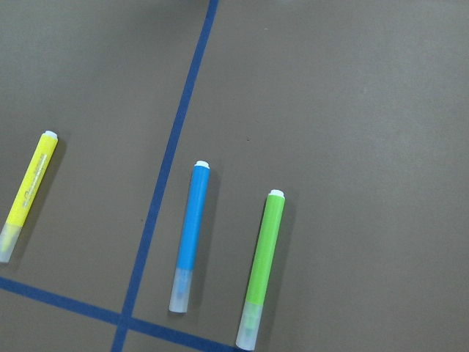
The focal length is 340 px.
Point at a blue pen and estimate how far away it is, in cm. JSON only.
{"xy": [201, 172], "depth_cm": 31.4}
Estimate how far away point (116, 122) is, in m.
0.354
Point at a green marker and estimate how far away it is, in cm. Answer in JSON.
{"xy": [250, 323], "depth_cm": 27.7}
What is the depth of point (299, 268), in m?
0.295
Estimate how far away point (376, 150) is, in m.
0.315
